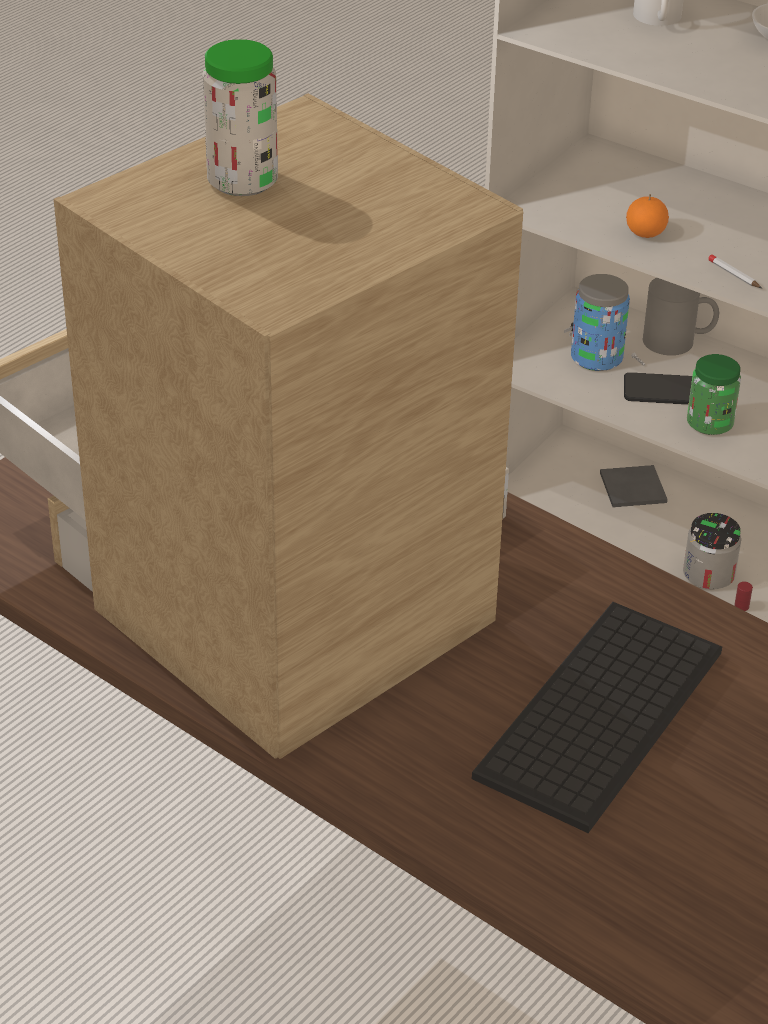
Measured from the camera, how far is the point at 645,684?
2.084 m

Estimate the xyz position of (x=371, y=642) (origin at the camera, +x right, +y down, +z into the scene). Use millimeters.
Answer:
(-13, 131, 2031)

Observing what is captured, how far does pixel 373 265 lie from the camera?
178.5 cm

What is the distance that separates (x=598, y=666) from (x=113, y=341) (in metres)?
0.612

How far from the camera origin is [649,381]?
3.341 meters

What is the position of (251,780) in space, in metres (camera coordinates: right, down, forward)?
(-0.201, 0.407, 3.067)

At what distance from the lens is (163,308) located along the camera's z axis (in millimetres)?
1801

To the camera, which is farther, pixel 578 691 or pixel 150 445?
pixel 578 691

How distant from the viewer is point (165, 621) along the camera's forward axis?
2069mm

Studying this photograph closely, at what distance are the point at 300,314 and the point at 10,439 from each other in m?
0.577

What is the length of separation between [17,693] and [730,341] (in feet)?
4.347

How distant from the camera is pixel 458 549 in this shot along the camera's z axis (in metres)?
2.061

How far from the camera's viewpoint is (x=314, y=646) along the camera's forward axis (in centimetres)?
196.4

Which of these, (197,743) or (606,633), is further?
(197,743)

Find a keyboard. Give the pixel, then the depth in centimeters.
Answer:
[597, 716], 204.7 centimeters

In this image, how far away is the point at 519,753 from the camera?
200.5cm

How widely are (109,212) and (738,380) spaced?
1.576 m
